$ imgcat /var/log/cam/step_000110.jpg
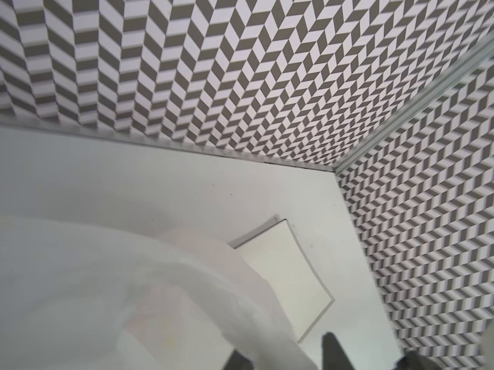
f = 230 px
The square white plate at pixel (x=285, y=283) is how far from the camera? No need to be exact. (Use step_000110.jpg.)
roughly 49 centimetres
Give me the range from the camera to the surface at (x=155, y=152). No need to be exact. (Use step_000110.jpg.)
roughly 51 centimetres
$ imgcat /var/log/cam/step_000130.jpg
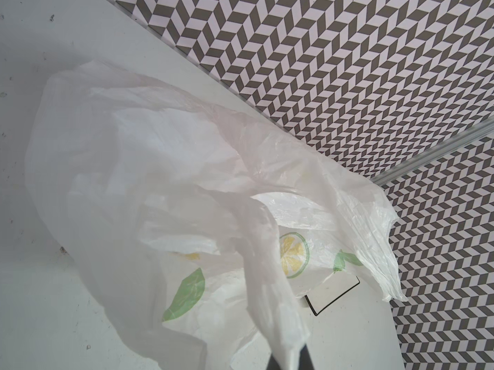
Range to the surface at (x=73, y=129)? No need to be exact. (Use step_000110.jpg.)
roughly 46 centimetres
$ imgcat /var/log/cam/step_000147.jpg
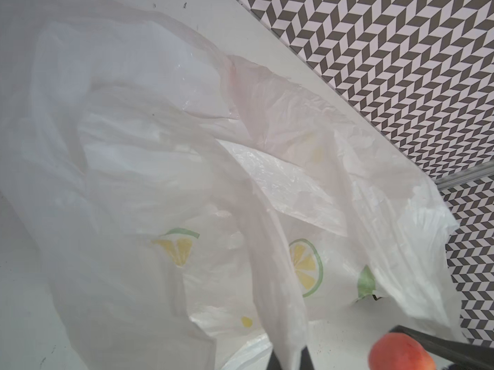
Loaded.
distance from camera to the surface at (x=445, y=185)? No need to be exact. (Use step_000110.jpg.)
roughly 55 centimetres
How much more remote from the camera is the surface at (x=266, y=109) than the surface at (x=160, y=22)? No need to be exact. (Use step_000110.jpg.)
roughly 17 centimetres
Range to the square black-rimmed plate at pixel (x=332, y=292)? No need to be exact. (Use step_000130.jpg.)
roughly 50 centimetres
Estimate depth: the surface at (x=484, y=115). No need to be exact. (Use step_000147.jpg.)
roughly 54 centimetres
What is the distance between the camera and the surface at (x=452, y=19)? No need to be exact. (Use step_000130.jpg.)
roughly 44 centimetres
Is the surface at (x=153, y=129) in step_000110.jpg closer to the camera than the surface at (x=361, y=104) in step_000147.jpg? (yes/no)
yes
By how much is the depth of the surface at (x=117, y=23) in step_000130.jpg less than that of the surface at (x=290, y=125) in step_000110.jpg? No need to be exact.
15 centimetres
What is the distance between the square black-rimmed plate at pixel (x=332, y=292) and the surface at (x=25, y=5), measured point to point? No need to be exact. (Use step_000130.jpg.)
roughly 65 centimetres
